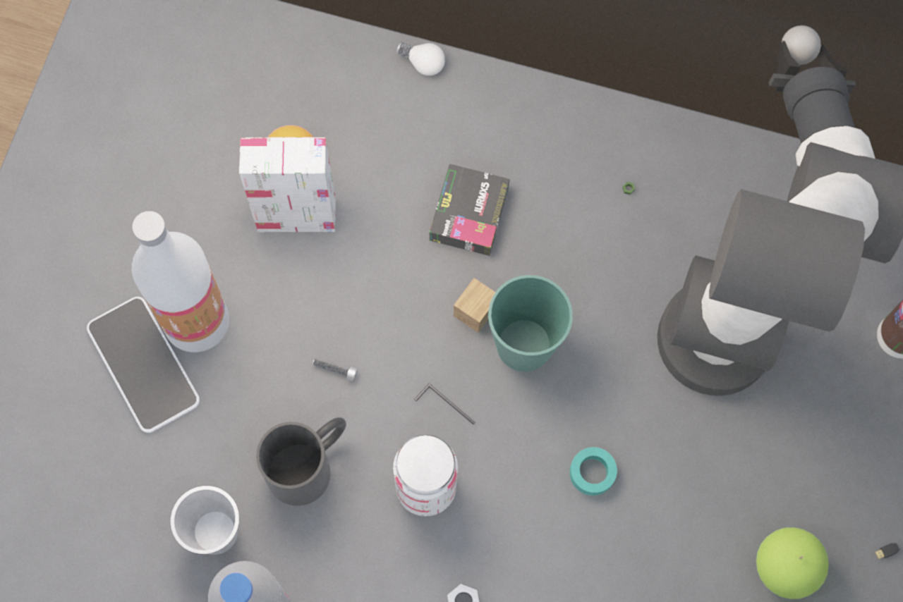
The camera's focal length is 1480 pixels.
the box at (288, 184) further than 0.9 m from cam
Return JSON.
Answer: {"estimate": true}
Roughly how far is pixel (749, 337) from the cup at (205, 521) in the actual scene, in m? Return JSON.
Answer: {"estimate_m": 0.62}
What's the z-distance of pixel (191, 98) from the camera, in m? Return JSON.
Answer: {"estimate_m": 1.79}
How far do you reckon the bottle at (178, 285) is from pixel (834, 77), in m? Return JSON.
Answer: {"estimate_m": 0.73}
